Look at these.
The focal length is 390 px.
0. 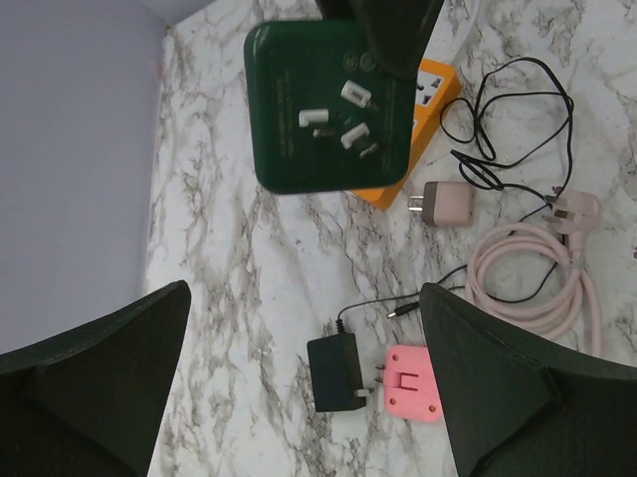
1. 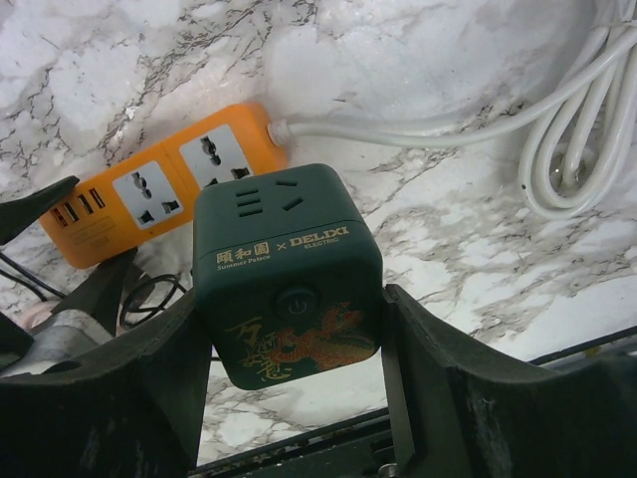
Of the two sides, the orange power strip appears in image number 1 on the left.
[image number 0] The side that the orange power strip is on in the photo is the right.
